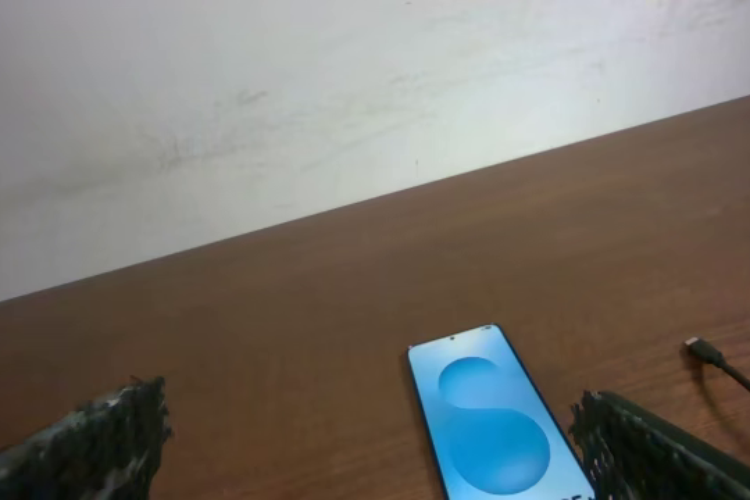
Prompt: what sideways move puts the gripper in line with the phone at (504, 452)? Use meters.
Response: 0.073 meters to the right.

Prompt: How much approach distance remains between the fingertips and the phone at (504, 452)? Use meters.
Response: It's 0.114 meters.

